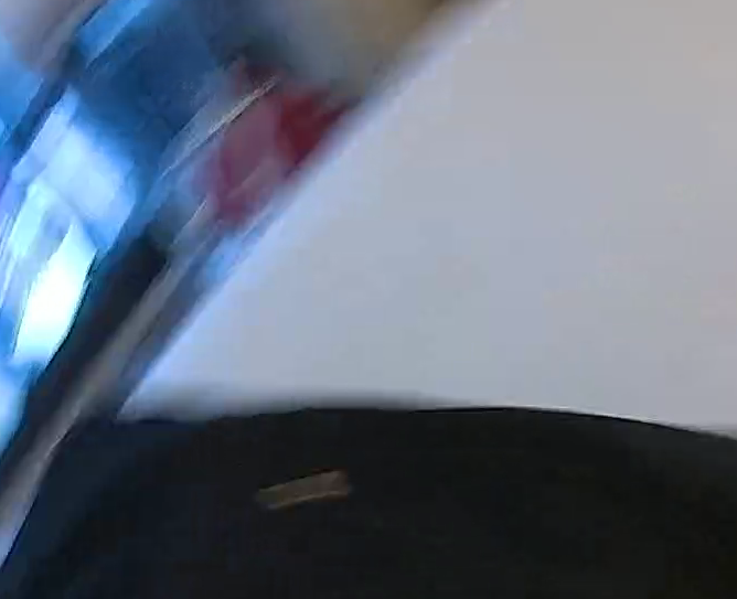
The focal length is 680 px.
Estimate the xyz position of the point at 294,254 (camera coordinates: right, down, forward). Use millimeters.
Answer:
(-41, -26, 383)

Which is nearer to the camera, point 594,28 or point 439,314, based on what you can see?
point 439,314

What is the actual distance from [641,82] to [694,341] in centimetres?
23.1

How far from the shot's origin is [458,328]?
298 mm

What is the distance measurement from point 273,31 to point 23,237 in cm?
95.1

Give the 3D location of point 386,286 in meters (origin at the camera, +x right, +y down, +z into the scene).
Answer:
(0.009, -0.007, 0.336)

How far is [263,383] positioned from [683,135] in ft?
0.878

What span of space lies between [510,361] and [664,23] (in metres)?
0.357

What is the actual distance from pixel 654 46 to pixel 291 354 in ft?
1.125

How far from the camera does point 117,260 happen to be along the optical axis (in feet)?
6.360

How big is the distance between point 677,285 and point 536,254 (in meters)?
0.069

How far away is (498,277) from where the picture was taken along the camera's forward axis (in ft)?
1.030

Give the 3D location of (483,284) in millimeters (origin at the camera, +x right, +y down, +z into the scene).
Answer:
(53, -8, 313)

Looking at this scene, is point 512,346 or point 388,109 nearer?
point 512,346

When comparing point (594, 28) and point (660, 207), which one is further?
point (594, 28)

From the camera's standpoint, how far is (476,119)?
16.83 inches

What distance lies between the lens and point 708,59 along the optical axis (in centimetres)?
41.2

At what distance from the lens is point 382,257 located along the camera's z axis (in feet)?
1.161

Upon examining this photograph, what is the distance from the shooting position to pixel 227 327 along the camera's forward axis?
35.8 centimetres

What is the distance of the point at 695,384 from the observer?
23.6 cm

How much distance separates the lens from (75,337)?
1862mm
